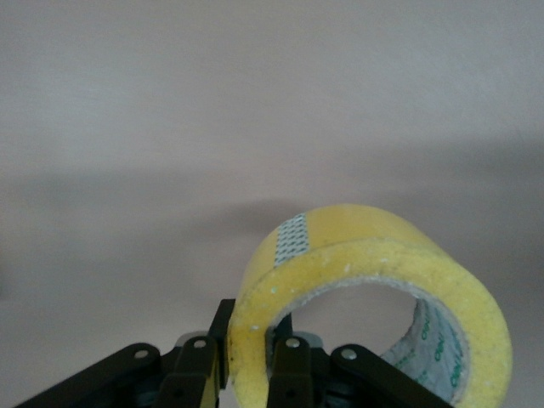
Do you have the tape in sight?
Answer:
yep
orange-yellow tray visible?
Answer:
nope
